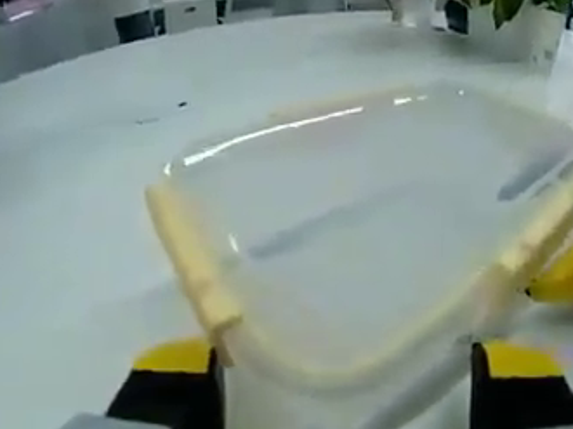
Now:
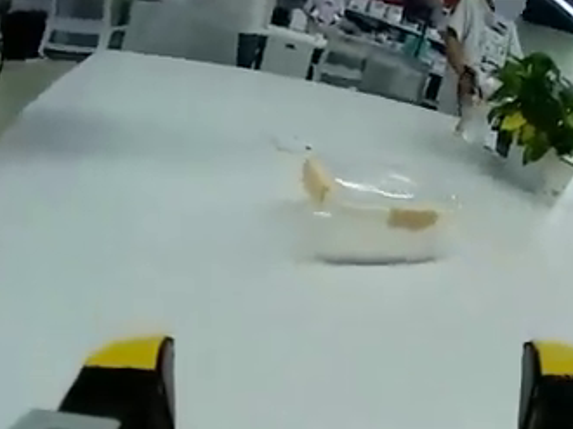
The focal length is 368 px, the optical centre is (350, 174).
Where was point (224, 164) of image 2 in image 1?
[46, 189]
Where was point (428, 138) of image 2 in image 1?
[361, 37]
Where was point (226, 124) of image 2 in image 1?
[70, 121]
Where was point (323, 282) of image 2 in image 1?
hidden
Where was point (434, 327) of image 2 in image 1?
hidden
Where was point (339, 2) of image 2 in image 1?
out of view
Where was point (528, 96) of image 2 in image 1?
out of view
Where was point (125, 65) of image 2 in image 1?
out of view
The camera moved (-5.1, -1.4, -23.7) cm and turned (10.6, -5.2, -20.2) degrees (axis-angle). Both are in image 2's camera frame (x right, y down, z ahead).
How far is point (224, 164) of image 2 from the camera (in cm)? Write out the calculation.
Same point in image 1: (46, 189)
Lens distortion: too large to triangulate
Depth by eye ≈ 48.2 cm
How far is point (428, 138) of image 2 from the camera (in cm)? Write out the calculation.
Same point in image 1: (361, 37)
Lens distortion: too large to triangulate
Depth by eye ≈ 97.4 cm
